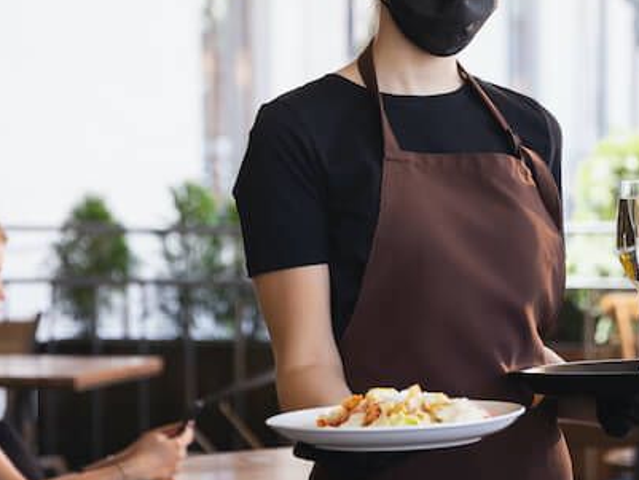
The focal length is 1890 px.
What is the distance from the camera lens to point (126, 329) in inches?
252

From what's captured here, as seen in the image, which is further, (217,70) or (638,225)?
(217,70)

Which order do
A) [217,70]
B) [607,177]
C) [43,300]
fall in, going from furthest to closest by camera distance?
[217,70], [43,300], [607,177]

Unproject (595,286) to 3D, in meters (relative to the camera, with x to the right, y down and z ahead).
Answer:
(0.83, 0.14, 5.72)

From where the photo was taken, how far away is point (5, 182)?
380 inches

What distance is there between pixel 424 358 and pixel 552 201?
10.2 inches

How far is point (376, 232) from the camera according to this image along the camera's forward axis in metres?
1.89

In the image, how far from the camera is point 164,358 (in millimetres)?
6191

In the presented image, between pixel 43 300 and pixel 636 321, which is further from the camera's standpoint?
pixel 43 300

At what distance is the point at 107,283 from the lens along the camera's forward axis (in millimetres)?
6315

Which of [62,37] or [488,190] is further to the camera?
[62,37]

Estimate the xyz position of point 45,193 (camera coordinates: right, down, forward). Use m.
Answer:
(-1.45, -0.24, 10.05)

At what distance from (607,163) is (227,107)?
18.1 feet

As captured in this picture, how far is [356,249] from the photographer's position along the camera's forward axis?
6.20ft

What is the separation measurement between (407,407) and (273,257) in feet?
0.72

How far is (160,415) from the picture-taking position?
6175mm

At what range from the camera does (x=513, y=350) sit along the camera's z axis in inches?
76.1

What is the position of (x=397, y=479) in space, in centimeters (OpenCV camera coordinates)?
(8, 24, 188)

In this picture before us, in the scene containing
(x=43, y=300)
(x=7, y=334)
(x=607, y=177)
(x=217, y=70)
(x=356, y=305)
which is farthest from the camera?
(x=217, y=70)

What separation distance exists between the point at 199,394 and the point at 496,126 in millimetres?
4177

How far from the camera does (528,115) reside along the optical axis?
6.75 ft

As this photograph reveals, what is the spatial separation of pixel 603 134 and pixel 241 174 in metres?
11.7

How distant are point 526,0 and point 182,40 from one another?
14.5ft
